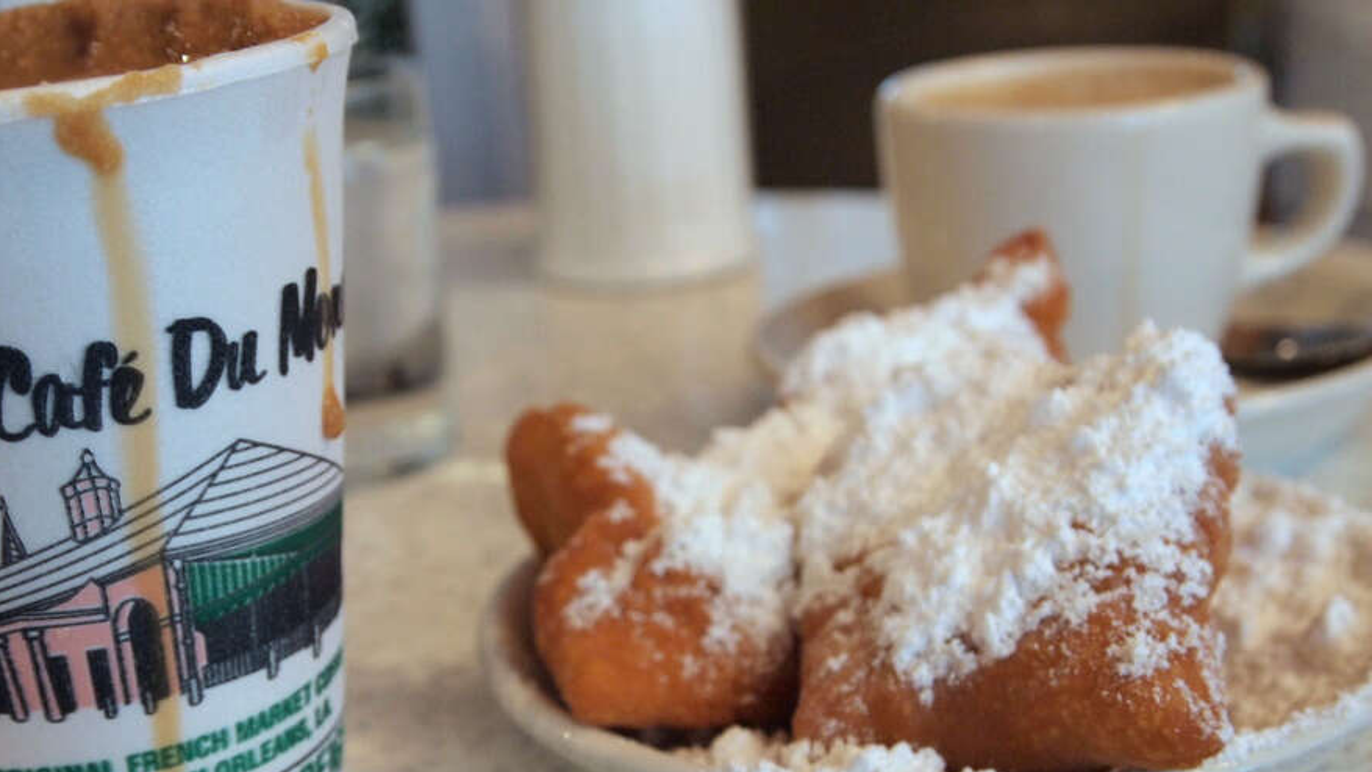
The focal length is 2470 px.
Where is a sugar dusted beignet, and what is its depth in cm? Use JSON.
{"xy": [1030, 571], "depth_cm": 31.8}
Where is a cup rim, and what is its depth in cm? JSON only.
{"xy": [1074, 58], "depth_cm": 56.3}
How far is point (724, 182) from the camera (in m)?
0.682
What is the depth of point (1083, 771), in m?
0.318
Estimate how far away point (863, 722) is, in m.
0.323
